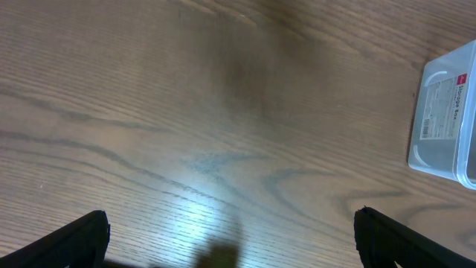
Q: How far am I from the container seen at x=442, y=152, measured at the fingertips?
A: Right now, the container seen at x=442, y=152 is 0.307 m from the gripper tips.
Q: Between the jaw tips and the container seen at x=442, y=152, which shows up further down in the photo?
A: In the photo, the jaw tips appear further down.
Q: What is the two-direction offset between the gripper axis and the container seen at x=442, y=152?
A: The sideways and vertical offset from the gripper's axis to the container seen at x=442, y=152 is 0.241 m right and 0.072 m down.
